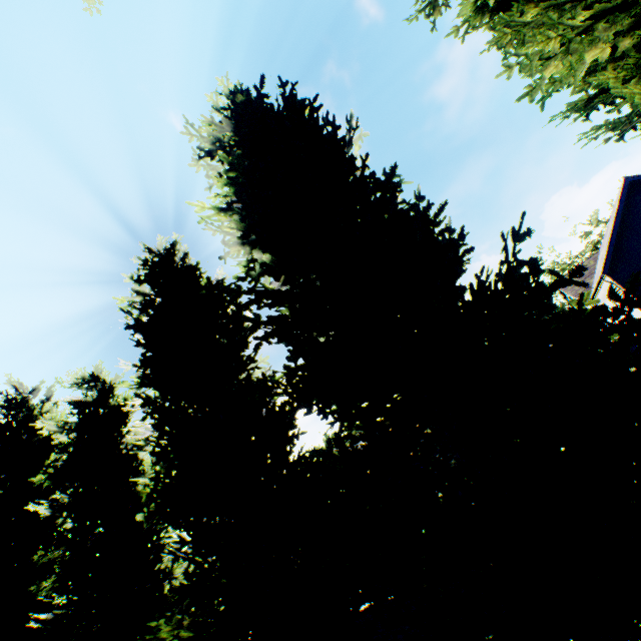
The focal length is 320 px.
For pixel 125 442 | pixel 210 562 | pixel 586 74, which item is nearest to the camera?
pixel 210 562

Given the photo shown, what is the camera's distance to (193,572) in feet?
15.5

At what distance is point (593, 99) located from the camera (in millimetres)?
5832

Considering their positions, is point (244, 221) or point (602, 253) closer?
point (244, 221)

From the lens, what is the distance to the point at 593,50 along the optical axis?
4.85 metres

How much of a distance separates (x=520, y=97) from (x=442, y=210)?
5259mm

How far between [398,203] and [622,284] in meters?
25.0

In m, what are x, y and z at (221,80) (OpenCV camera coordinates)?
(-2.38, -5.79, 7.74)

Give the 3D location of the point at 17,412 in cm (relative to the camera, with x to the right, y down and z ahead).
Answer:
(-1213, 367, 1283)

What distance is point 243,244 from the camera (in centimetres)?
593

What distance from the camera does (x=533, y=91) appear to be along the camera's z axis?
6266 millimetres

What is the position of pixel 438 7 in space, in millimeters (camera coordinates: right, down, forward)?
(2846, -7568, 7750)

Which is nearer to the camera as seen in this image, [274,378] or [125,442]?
[274,378]

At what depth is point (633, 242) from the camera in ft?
72.0

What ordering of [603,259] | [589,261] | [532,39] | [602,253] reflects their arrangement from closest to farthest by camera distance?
[532,39] < [603,259] < [602,253] < [589,261]

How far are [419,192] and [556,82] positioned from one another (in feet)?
12.5

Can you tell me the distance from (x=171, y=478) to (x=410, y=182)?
7167mm

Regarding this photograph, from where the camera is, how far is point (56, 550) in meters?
8.73

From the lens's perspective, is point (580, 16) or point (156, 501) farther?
point (156, 501)

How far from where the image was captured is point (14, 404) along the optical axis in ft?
44.5

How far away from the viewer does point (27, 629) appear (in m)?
9.86

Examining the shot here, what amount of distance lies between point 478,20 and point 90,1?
8091mm

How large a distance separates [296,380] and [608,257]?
27.4 metres
